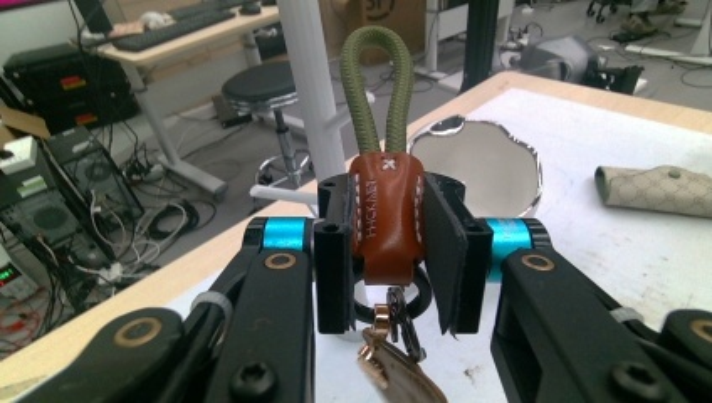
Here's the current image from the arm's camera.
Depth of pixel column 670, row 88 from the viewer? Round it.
From the lens, pixel column 670, row 88 is about 6 feet away.

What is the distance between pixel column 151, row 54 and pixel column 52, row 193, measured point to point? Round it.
The distance separating pixel column 151, row 54 and pixel column 52, row 193 is roughly 2 feet.

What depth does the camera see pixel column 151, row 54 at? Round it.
From where the picture was taken, pixel column 151, row 54 is about 4 feet away.

